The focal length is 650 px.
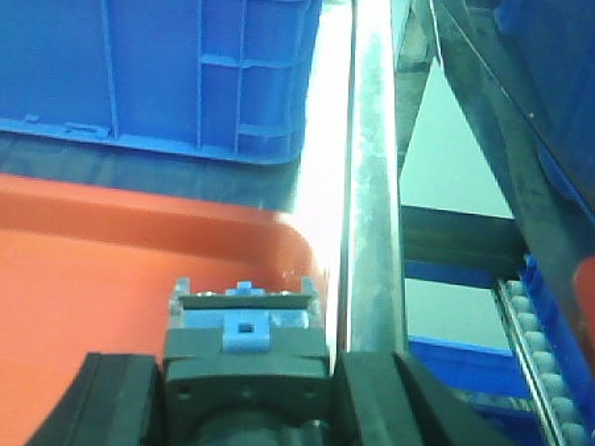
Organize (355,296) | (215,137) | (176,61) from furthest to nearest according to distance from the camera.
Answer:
(215,137) > (176,61) > (355,296)

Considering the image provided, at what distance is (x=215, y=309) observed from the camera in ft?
0.423

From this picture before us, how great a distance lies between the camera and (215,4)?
0.422 meters

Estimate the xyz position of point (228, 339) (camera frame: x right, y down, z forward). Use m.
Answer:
(-0.012, 0.020, 0.113)

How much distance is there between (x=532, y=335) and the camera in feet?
2.792

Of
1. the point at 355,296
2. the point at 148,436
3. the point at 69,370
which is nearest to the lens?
the point at 148,436

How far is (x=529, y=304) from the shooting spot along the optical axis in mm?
893

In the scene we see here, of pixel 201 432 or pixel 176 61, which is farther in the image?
pixel 176 61

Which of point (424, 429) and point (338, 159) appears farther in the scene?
point (338, 159)

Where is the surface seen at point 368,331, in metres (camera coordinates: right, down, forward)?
(0.040, 0.061, 0.368)

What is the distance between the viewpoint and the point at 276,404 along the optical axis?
0.109m

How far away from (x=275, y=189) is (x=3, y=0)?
0.228 metres

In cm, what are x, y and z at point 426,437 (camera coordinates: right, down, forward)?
(1.9, 3.2, 10.0)

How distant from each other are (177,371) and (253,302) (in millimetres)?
28

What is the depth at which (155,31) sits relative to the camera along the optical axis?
437 mm

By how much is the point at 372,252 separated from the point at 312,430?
1.039 feet

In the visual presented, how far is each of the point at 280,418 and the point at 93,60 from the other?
404 mm

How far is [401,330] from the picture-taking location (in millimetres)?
372

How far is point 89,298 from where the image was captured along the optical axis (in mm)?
387

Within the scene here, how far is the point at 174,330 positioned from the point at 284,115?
37.5cm

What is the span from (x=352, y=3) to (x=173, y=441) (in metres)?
0.718

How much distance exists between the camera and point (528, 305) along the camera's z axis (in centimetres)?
89.3
